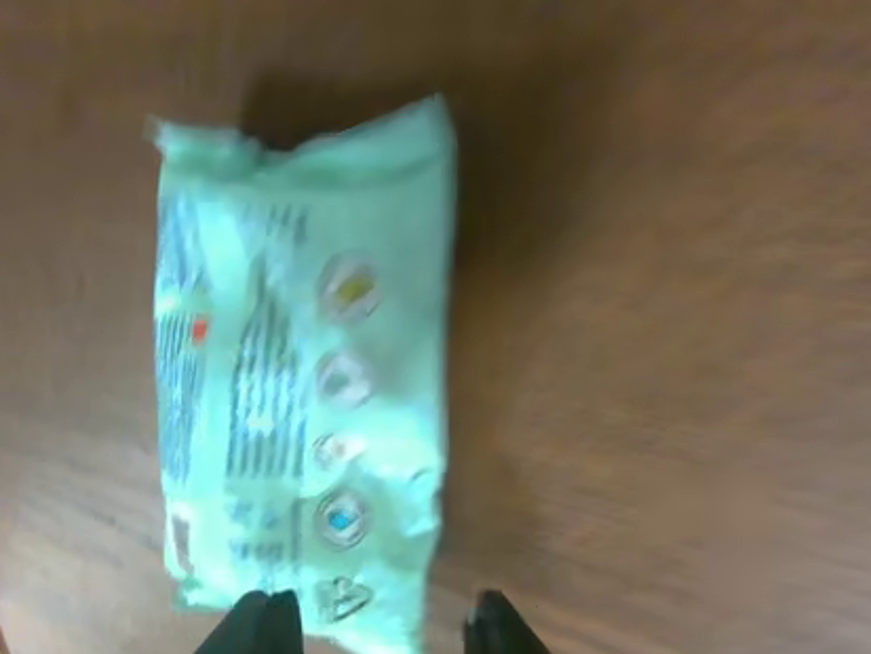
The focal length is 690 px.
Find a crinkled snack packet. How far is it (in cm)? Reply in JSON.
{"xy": [304, 245], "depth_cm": 13.2}
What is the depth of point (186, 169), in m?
0.14
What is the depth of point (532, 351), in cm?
14.8
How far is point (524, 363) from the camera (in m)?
0.15
